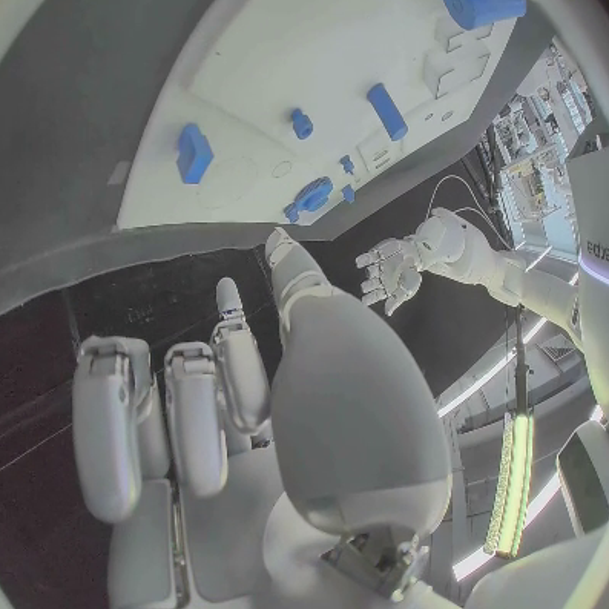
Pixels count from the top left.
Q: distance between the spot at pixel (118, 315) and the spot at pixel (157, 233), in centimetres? 55.9 centimetres.
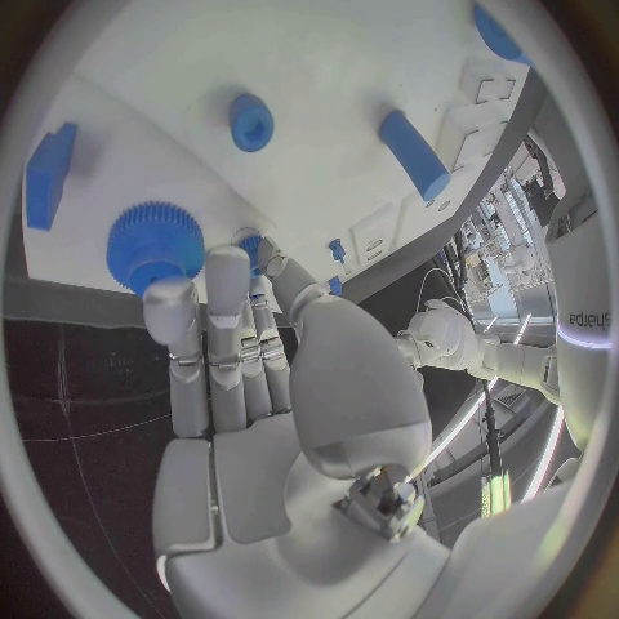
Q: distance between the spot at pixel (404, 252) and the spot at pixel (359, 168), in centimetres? 30.9 centimetres.
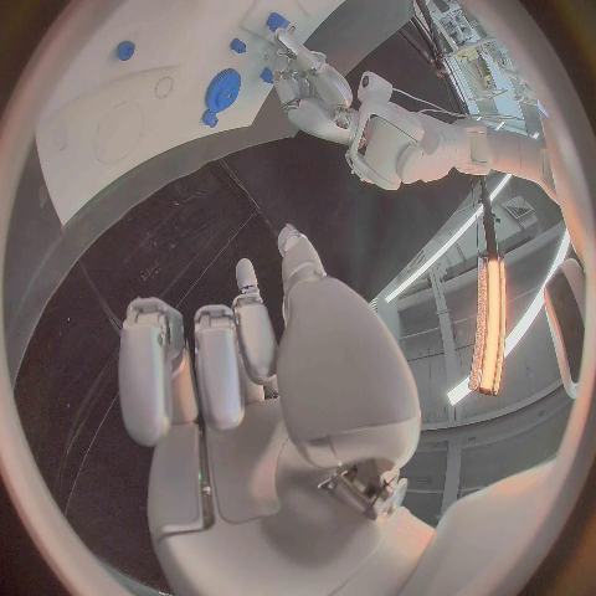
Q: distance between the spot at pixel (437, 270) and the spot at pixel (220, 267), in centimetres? 313.2 centimetres.
